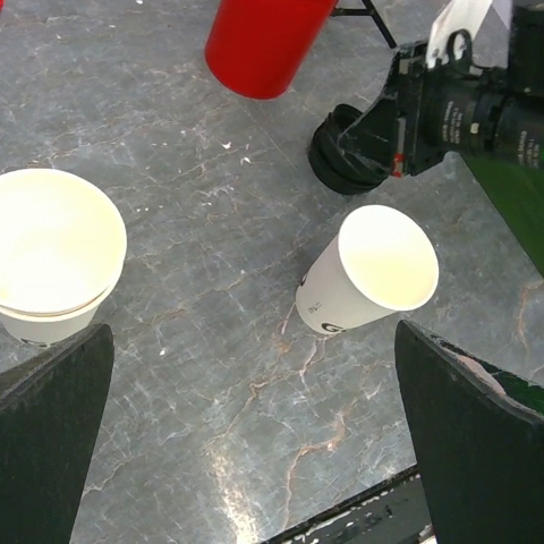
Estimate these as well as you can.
How far am I from the white paper cup at pixel 368,280, measured at the fingertips? No need to be exact. Write numbers in words.
Twenty-three centimetres
